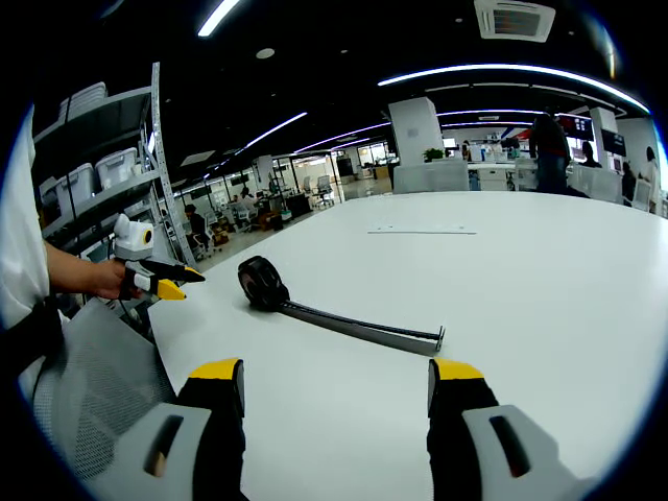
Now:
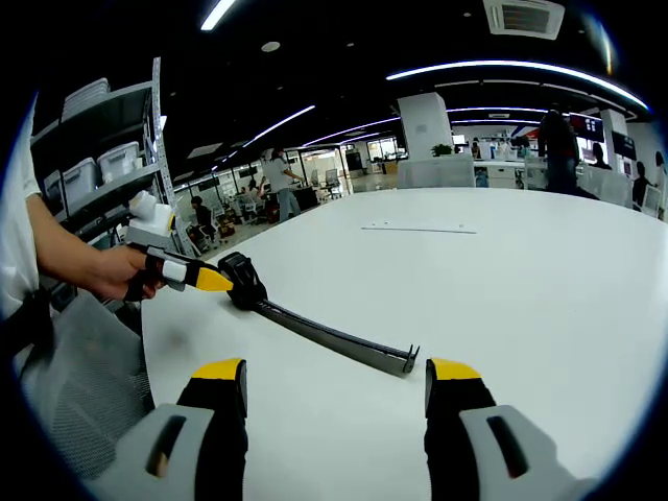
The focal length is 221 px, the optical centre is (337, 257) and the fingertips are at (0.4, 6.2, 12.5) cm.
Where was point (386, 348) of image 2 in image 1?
[417, 332]
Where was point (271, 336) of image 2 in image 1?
[300, 333]
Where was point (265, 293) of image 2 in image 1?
[287, 295]
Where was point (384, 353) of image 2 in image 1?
[415, 337]
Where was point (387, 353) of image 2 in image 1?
[419, 336]
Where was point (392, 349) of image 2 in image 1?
[423, 332]
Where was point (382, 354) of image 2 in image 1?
[413, 338]
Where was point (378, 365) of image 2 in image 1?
[410, 349]
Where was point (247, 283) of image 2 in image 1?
[271, 285]
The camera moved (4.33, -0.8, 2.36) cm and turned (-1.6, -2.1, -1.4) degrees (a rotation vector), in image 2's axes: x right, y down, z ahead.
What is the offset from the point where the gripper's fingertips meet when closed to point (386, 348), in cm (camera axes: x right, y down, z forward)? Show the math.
Same point in image 1: (417, 332)
Lens distortion: too large to triangulate
Estimated depth ≈ 18.7 cm
Right of the camera ≈ 4.5 cm
Down from the camera ≈ 8.3 cm
From the fingertips = (right, down, depth) - fingertips = (4.5, 8.3, 18.7) - (0.4, 6.2, 12.5) = (4.1, 2.1, 6.2) cm
Would closing now pinch that exact spot? no
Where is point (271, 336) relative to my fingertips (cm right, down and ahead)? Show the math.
Same point in image 1: (300, 333)
Lens distortion: too large to triangulate
Estimated depth ≈ 25.6 cm
Right of the camera ≈ -8.3 cm
Down from the camera ≈ 9.9 cm
From the fingertips = (right, down, depth) - fingertips = (-8.3, 9.9, 25.6) - (0.4, 6.2, 12.5) = (-8.7, 3.7, 13.1) cm
Would closing now pinch that exact spot? no
